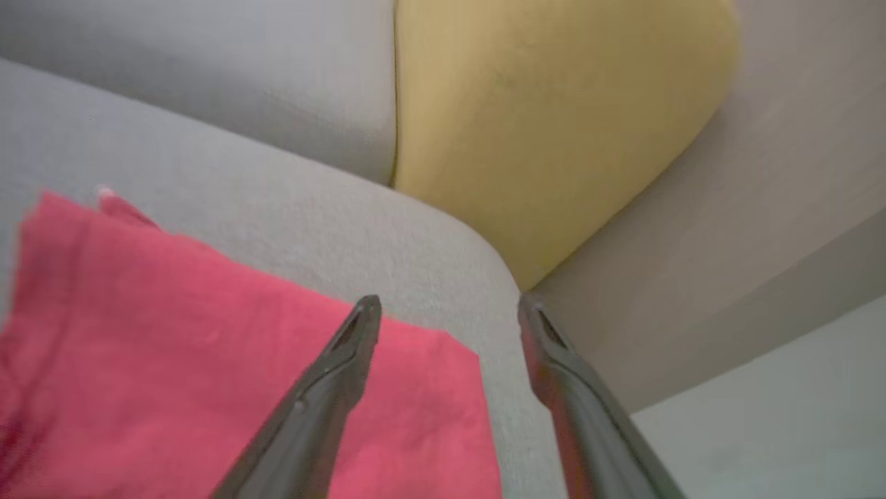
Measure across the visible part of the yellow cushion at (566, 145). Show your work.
Actual span ≈ 38.8 cm
Edge pixels: (396, 145), (688, 145)
Span in pixels = 688 - 396 = 292 px
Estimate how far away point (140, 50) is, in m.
0.333
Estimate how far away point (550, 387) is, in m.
0.078
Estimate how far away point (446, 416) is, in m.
0.167
